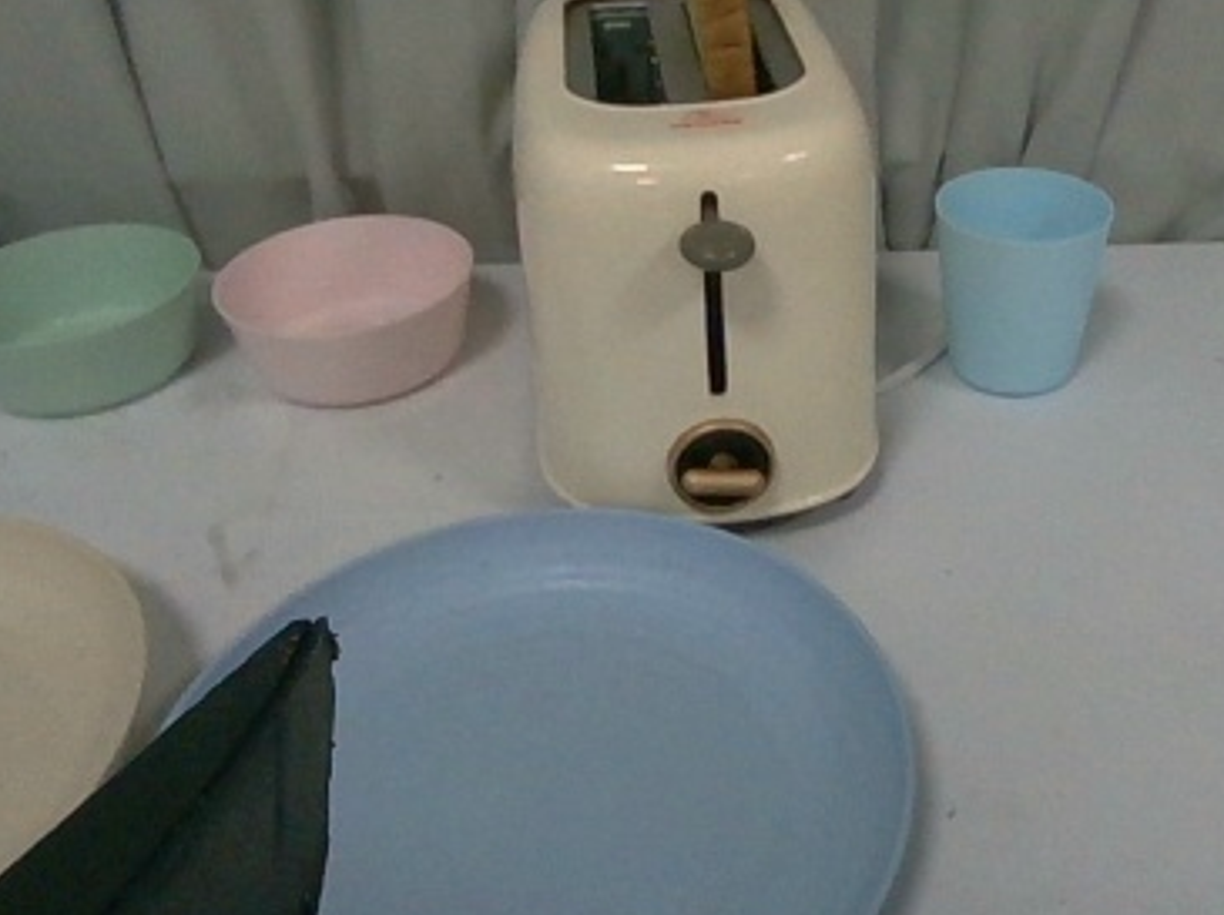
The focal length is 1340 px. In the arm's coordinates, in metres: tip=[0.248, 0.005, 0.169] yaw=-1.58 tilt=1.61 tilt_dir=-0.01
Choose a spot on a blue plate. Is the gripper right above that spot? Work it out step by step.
Blue plate: pixel (625, 782)
Going straight down, the gripper lands: below the picture
Error right in the picture: about -0.045 m
Error up in the picture: about 0.219 m
Picture right, in the arm's axes = (cos(yaw), sin(yaw)) = (cos(-1.58), sin(-1.58)) = (-0.009, -1.000)
Picture up, in the arm's axes = (-sin(yaw), cos(yaw)) = (1.000, -0.009)
Move = error right * picture right + error up * picture up = -0.045 * (-0.009, -1.000) + 0.219 * (1.000, -0.009) = (0.219, 0.043) m
Goal = tip + move = (0.248, 0.005) + (0.219, 0.043) = (0.467, 0.048) m
Length of the move = sqrt(0.219^2 + 0.043^2) = 0.223 m
Lined up (within 0.02 m)? 0.223 >= 0.02, so no
